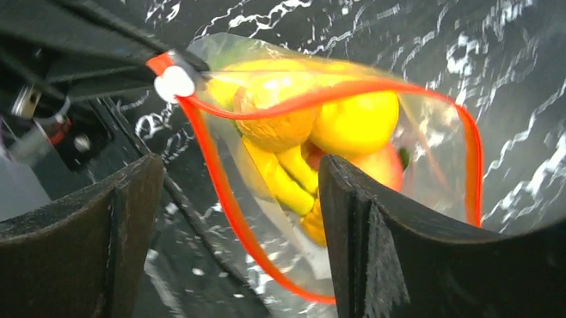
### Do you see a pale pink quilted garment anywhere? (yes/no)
No

